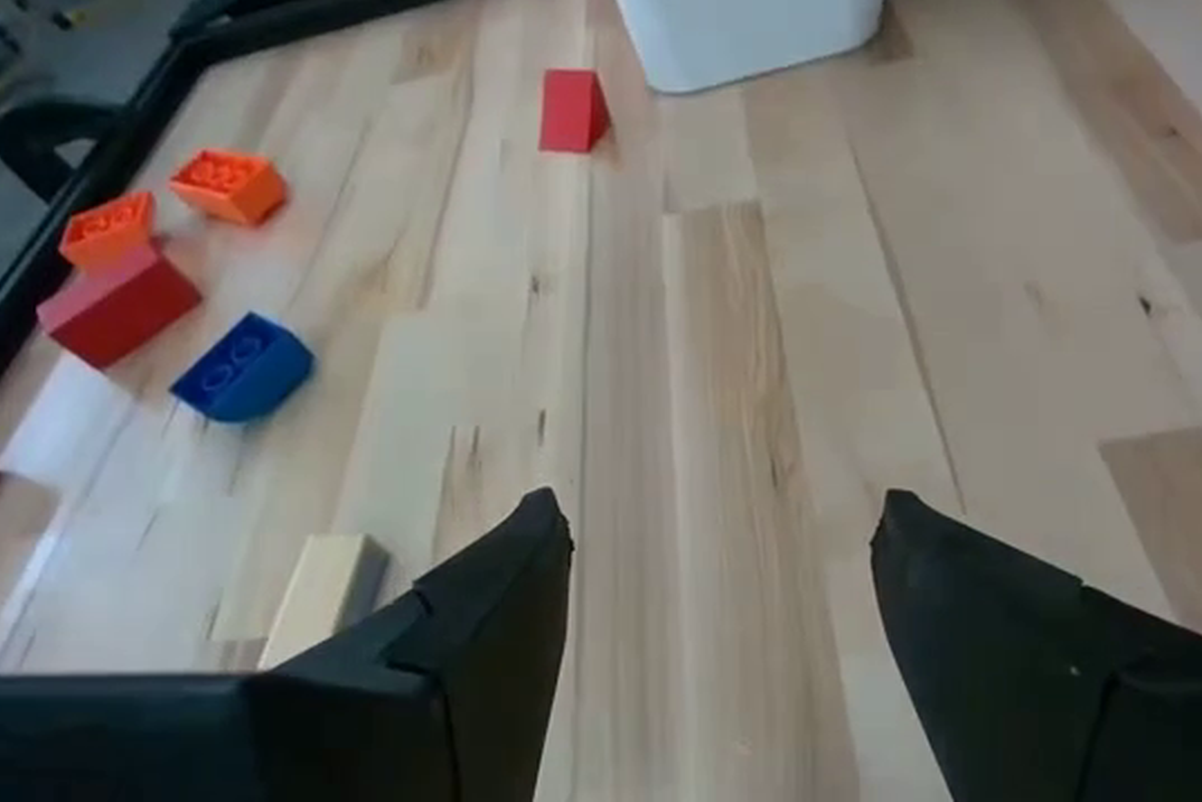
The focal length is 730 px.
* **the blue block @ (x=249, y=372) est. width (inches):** 1.8
